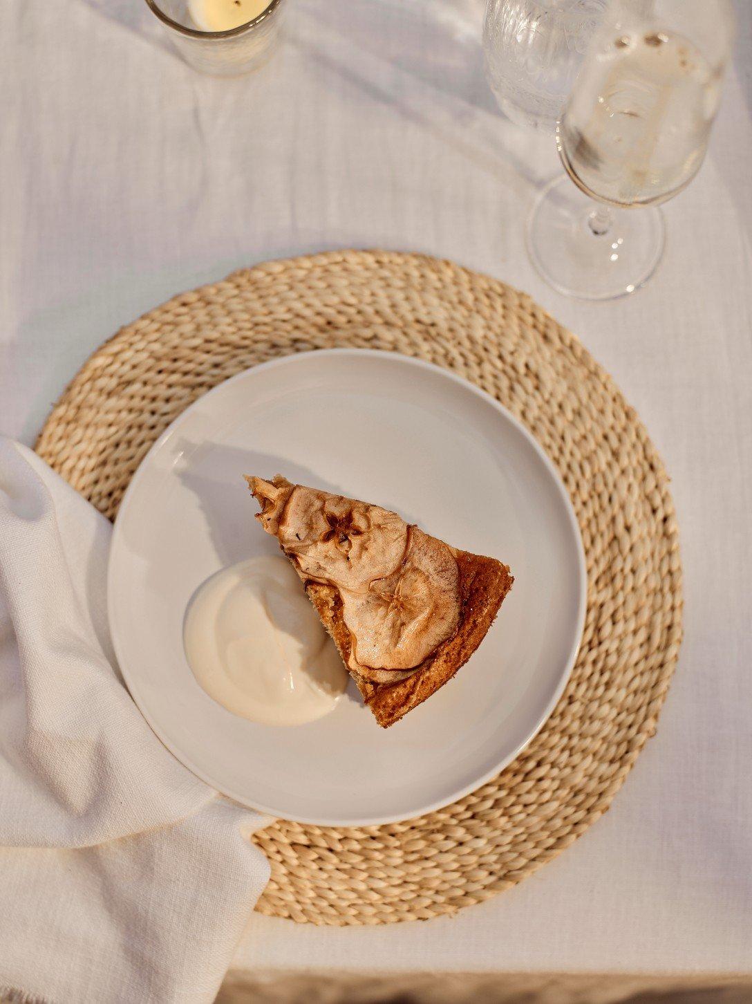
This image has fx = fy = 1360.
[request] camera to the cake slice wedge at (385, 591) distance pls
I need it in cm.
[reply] 67.4 cm
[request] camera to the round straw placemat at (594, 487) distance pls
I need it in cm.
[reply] 73.6 cm
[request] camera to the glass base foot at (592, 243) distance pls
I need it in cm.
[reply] 78.0 cm
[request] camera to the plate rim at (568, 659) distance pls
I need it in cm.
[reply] 69.6 cm
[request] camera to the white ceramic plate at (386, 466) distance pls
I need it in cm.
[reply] 73.8 cm
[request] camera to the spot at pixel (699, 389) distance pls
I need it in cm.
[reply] 76.9 cm
